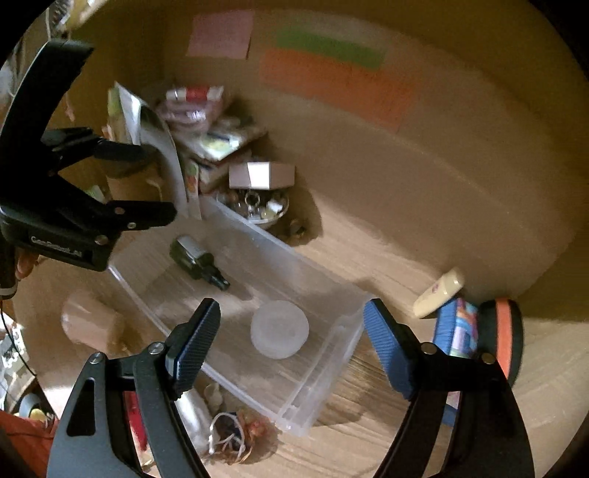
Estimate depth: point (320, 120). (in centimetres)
Estimated at 26.0 centimetres.
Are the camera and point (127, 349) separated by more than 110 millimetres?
Yes
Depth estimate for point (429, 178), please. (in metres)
That's 0.229 metres.
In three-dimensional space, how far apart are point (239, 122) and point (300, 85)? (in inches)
That's roughly 3.9 inches.
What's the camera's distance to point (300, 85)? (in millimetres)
Around 239 millimetres.
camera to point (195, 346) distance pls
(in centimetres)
I'd estimate 8.0 centimetres.
